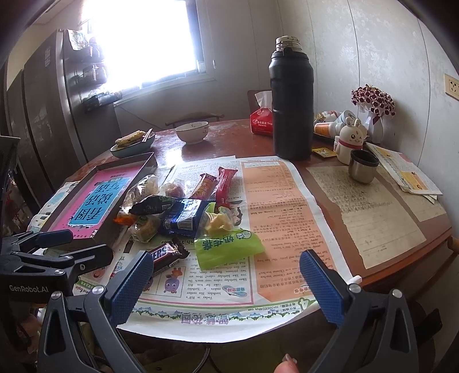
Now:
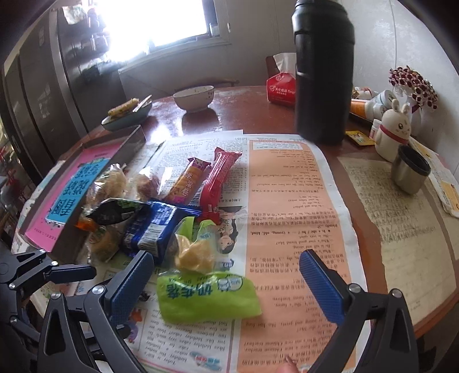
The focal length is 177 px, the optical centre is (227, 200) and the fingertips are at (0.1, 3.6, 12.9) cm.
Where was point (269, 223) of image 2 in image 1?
[261, 207]
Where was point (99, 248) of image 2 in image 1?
[143, 230]
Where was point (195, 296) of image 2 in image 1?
[223, 243]
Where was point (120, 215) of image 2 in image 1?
[161, 206]
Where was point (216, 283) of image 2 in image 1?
[235, 235]
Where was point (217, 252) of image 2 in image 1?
[232, 222]
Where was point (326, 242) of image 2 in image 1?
[300, 214]
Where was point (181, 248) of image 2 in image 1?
[211, 218]
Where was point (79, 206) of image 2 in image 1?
[116, 206]
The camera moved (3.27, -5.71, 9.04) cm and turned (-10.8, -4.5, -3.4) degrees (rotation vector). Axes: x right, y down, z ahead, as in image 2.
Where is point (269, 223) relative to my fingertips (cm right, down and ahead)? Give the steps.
Same point in image 1: (261, 207)
Lens distortion: small
Without the rotation = (261, 207) rotated by (10.8, 4.5, 3.4) degrees = (277, 176)
Shift in y = 176 - 223 = -47 px
Pixels from centre = 176 - 200 = -24 px
Depth = (focal length * move down - pixels from centre * move ahead) / shift = (177 * (-5.71) - (-24) * 9.04) / (-47) = (-1010.67 - (-216.96)) / (-47) = -793.71 / (-47) = 16.9 cm
Right of the camera = (x - centre x) * depth / focal length = (269 - 227) * 16.9 / 177 = 4.0 cm
Down from the camera = (y - centre y) * depth / focal length = (223 - 200) * 16.9 / 177 = 2.2 cm
From the fingertips = (right, down, depth) - fingertips = (4.0, 2.2, 16.9) - (0.1, 3.6, 12.9) = (3.9, -1.4, 4.0) cm
Would closing now pinch that exact spot? no
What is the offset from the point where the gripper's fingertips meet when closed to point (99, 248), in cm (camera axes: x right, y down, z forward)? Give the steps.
Same point in image 1: (143, 230)
Lens distortion: too large to triangulate
Depth by eye ≈ 13.8 cm
Right of the camera ≈ -12.9 cm
Down from the camera ≈ 4.8 cm
From the fingertips = (right, down, depth) - fingertips = (-12.9, 4.8, 13.8) - (0.1, 3.6, 12.9) = (-13.0, 1.2, 0.9) cm
Would closing now pinch that exact spot? no
